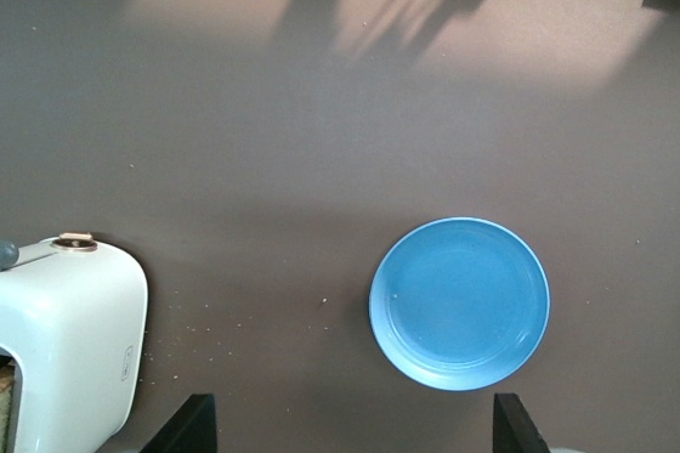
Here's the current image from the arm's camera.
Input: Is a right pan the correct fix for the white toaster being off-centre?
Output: no
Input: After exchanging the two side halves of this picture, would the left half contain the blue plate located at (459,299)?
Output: yes
